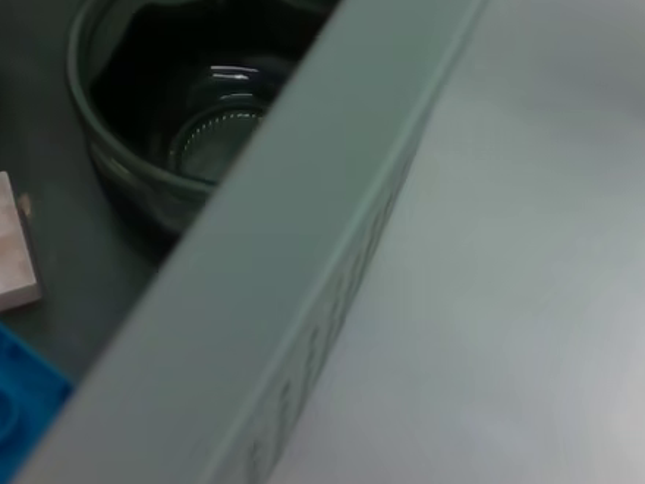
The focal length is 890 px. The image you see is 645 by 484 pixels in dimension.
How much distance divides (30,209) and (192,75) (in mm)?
54

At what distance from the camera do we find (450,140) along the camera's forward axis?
0.830ft

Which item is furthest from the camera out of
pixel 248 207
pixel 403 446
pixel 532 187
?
pixel 532 187

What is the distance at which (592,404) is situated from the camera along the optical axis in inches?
8.75

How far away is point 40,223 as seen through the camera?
0.229 m

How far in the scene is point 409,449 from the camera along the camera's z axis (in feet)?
0.703

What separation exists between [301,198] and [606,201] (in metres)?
0.202

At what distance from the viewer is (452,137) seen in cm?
25.3

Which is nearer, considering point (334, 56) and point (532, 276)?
point (334, 56)

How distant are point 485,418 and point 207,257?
17.1 cm

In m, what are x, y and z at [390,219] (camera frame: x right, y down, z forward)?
(0.018, -0.006, 0.240)

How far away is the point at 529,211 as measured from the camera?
0.244 m

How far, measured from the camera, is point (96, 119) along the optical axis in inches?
7.32

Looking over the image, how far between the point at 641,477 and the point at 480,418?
0.040 meters

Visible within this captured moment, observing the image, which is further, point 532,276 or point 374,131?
point 532,276

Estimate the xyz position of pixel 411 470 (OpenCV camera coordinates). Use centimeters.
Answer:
(2.1, 5.4, 21.2)

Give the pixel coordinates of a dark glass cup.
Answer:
[192, 71]

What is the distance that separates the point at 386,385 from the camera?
0.724ft
